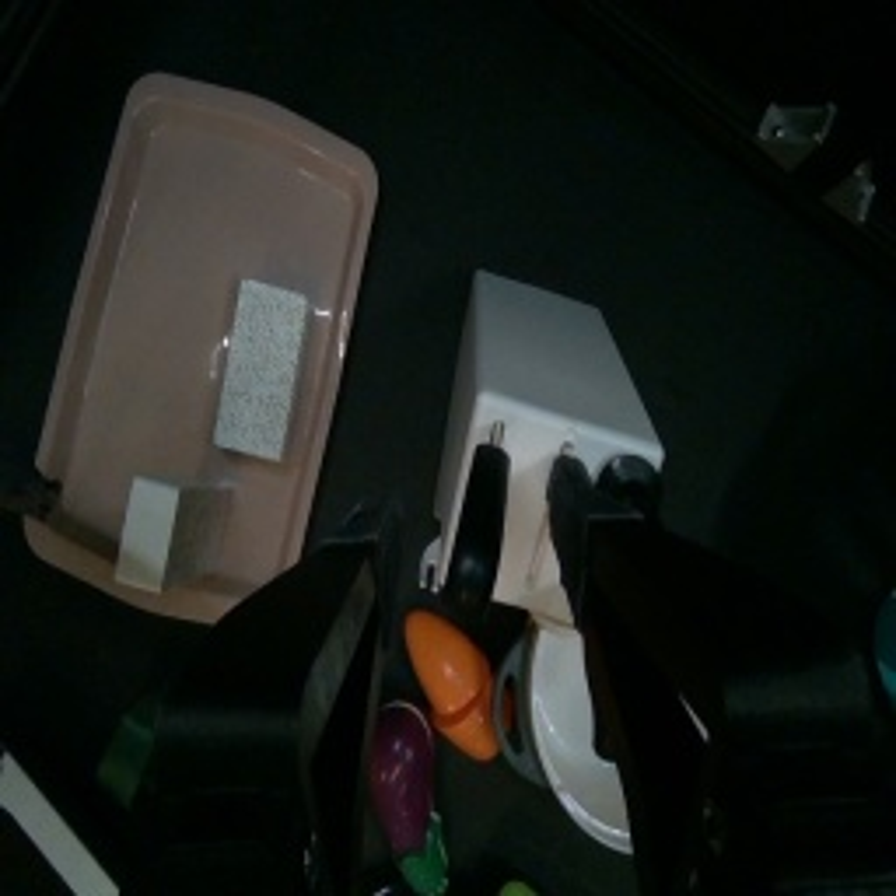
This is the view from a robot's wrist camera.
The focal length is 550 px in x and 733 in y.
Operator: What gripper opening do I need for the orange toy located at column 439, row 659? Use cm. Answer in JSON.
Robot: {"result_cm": 3.6}
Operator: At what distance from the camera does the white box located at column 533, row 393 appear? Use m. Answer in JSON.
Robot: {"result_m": 0.205}
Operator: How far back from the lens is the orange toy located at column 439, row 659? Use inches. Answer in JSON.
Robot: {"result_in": 11.5}
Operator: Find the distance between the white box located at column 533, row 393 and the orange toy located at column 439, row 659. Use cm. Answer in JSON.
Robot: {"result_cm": 13.9}
